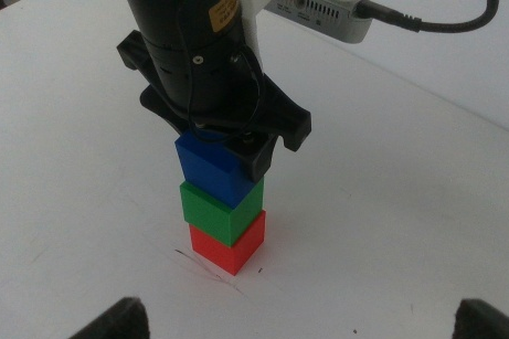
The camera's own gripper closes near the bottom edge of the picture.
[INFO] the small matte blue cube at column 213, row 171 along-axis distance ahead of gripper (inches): 9.7
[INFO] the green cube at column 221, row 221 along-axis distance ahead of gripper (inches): 11.0
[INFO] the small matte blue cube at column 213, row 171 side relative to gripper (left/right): left
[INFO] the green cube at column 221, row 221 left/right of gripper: left
